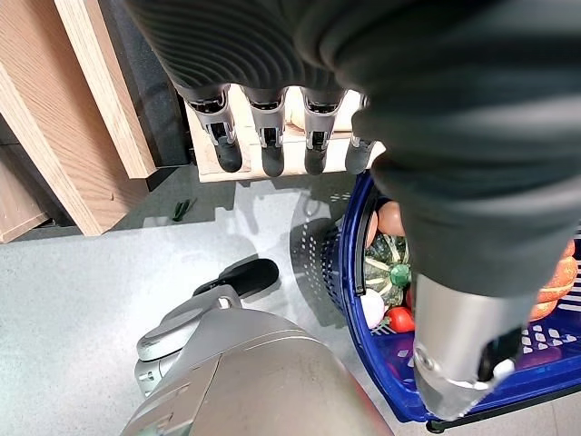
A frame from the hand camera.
Operator: What distance separates the surface at 29,260 from the camera?
[a] 58.3 centimetres
[b] 34.3 centimetres
Robot: [a]
Operator: Compute the norm of the vector from the surface at 32,297 to the surface at 522,124.
[a] 56.0 centimetres
[b] 80.3 centimetres
[c] 39.1 centimetres
[d] 115.1 centimetres
Robot: [b]
Operator: Need to know the nearer one: the surface at 168,269 or the surface at 487,355.
[a] the surface at 168,269
[b] the surface at 487,355
Robot: [b]
Operator: I wonder if the surface at 32,297 is further away from the camera than the surface at 395,197.
[a] No
[b] Yes
Robot: [b]
Operator: Can you tell how far the surface at 522,124 is from the camera?
[a] 3.8 centimetres
[b] 0.9 centimetres
[c] 1.8 centimetres
Robot: [a]
